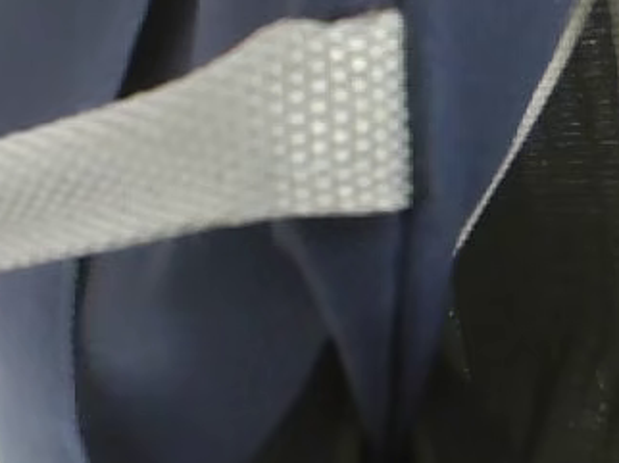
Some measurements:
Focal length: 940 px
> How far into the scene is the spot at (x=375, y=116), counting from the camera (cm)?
10.1 cm
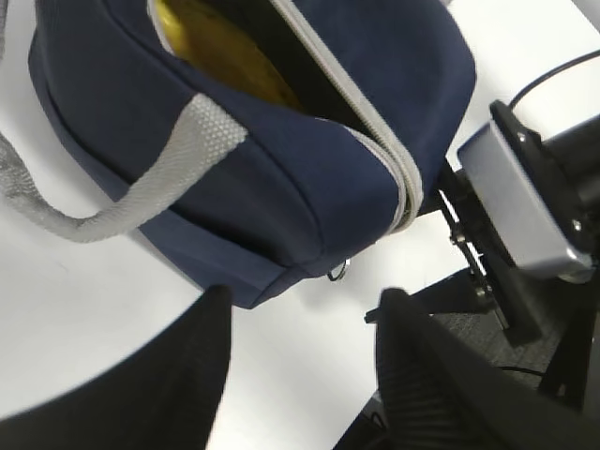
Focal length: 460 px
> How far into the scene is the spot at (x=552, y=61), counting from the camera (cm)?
50.8 cm
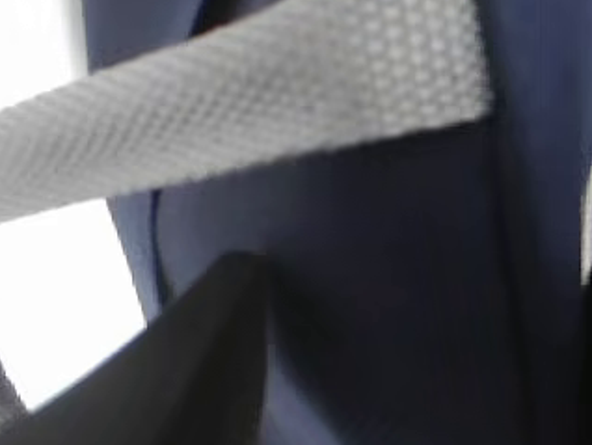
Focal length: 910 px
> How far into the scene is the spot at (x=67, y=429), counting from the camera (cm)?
8.7 cm
